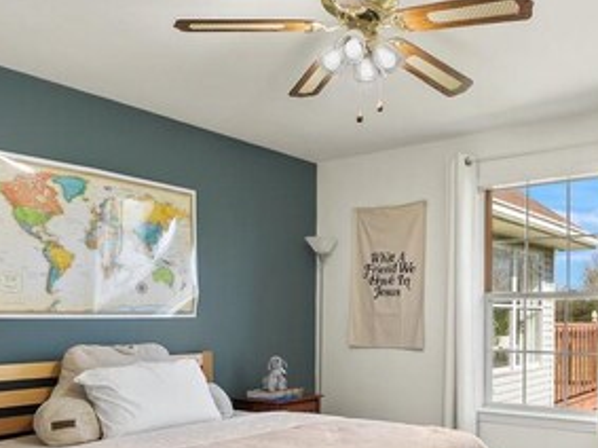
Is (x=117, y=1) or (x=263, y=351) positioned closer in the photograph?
(x=117, y=1)

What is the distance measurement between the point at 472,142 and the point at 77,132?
2529mm

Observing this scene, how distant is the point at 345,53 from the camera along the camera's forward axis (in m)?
2.44

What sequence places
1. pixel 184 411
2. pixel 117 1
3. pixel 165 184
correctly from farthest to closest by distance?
pixel 165 184 → pixel 184 411 → pixel 117 1

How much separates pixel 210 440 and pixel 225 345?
159cm

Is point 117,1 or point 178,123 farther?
point 178,123

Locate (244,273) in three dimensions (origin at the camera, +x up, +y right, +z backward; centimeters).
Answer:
(-39, -37, -466)

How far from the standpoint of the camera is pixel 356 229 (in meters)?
4.96

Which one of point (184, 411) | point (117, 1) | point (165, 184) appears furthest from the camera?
point (165, 184)

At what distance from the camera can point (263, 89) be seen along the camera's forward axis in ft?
12.2

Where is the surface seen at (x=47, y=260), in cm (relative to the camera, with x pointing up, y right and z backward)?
(-24, -133, -367)

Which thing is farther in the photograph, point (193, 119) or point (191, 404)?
point (193, 119)

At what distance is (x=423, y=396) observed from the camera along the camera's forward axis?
172 inches

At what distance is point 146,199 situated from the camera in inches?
163

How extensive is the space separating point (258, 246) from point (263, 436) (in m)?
2.05

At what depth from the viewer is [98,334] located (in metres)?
3.85

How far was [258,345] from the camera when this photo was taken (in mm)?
4677

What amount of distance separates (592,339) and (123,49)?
321 cm

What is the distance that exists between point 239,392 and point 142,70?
2246 mm

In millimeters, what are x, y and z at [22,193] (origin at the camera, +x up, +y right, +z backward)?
(125, -1418, -3639)

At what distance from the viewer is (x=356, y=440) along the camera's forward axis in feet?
8.90

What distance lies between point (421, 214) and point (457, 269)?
1.92 feet

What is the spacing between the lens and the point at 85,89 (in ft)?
13.0
